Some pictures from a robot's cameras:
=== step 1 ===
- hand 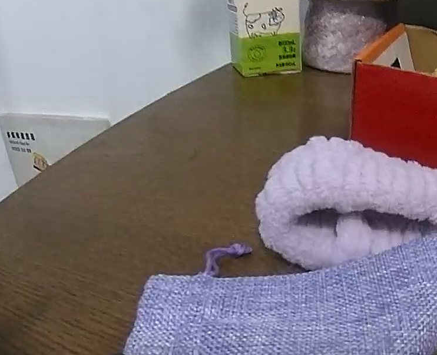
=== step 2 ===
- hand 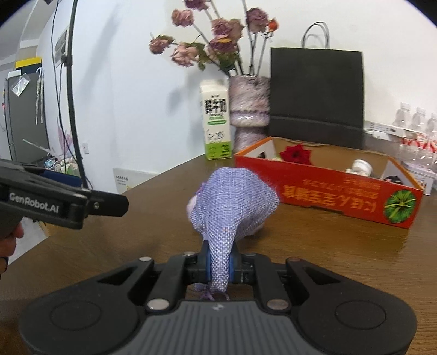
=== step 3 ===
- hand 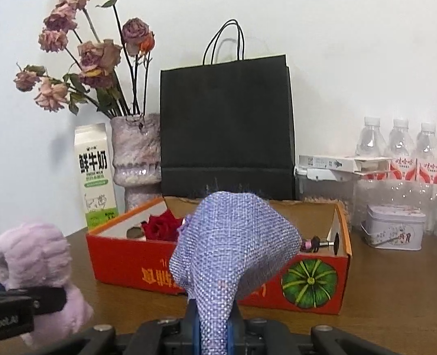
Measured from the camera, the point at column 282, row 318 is 28.6 cm away.
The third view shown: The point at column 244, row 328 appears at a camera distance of 9.5 cm.
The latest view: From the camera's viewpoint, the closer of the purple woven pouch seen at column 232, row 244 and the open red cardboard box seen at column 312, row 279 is the purple woven pouch.
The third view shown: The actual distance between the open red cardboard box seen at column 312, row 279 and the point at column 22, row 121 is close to 101.2 cm.
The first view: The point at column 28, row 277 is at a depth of 21.7 cm.
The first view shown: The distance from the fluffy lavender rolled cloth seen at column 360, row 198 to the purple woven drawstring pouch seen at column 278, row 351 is 8.2 cm.
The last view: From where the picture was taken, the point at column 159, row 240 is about 36.6 cm away.
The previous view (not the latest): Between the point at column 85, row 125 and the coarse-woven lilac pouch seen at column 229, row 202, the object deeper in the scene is the point at column 85, row 125.
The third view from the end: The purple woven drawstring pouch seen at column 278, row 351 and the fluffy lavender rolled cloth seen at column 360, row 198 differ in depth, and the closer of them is the purple woven drawstring pouch.
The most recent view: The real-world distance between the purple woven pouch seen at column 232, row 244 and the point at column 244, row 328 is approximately 4.2 cm.
